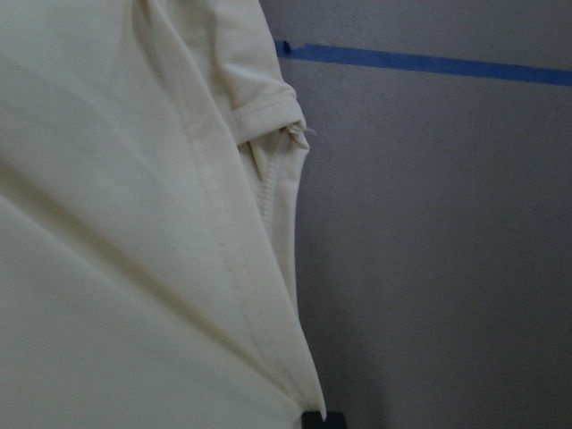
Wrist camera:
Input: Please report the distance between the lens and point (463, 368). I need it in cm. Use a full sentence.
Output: The distance between the lens and point (463, 368) is 20 centimetres.
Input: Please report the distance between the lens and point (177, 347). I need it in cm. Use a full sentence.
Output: The distance between the lens and point (177, 347) is 17 centimetres.
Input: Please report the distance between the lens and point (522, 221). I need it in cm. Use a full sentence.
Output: The distance between the lens and point (522, 221) is 22 centimetres.
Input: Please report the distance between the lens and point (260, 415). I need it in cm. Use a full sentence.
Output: The distance between the lens and point (260, 415) is 17 centimetres.
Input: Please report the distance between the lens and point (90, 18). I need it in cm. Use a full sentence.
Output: The distance between the lens and point (90, 18) is 20 centimetres.
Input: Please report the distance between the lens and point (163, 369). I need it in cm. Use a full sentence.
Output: The distance between the lens and point (163, 369) is 17 centimetres.
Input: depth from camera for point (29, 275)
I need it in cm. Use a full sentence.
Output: Point (29, 275) is at a depth of 17 centimetres.
